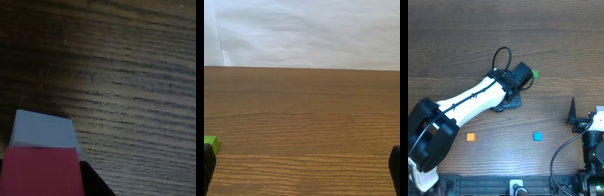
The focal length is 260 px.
How far is the pale grey-white cube @ column 42, row 130 from where the picture was taken, in m?
0.104
Distance from camera: which is greater, point column 149, row 130 or the small red cube @ column 38, row 175?
point column 149, row 130
Would point column 49, row 69 be more than 0.071 metres from the camera in this shot? Write 1 for yes and 0 for no.
1
Quick one: depth of point column 49, row 69, in m?
0.110
how far away is point column 19, row 121 from the camera in this shot
In m, please.
0.106
Quick one: depth of point column 54, row 0, in m?
0.100
